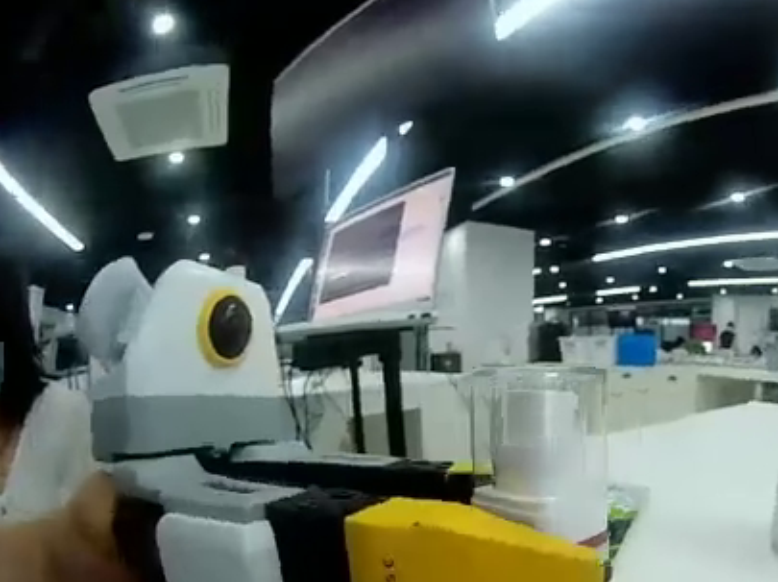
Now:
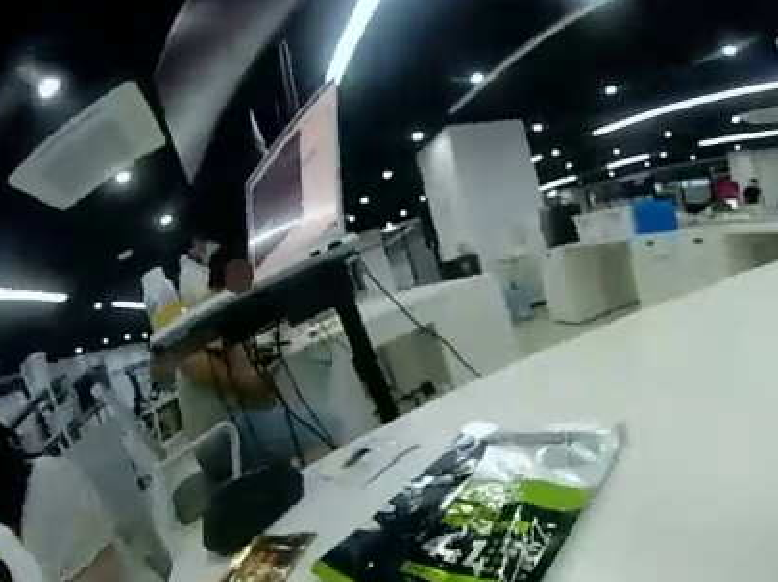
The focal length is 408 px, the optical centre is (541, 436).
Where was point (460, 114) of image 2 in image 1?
[480, 212]
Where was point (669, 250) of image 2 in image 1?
[643, 384]
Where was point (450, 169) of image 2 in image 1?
[460, 264]
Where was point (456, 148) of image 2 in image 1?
[469, 245]
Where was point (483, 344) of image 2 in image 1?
[460, 438]
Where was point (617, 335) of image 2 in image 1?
[621, 440]
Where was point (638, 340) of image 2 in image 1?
[638, 446]
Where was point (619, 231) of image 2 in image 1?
[601, 359]
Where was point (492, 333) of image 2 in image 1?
[471, 430]
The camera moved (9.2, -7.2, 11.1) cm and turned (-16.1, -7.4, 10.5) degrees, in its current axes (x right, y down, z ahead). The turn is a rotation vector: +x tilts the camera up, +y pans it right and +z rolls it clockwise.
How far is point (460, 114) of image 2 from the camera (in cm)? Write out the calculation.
In image 1: (480, 212)
Lens distortion: too large to triangulate
Depth by eye ≈ 351.9 cm
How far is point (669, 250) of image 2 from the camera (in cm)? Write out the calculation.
In image 1: (643, 384)
Lens distortion: too large to triangulate
Depth by eye ≈ 241.2 cm
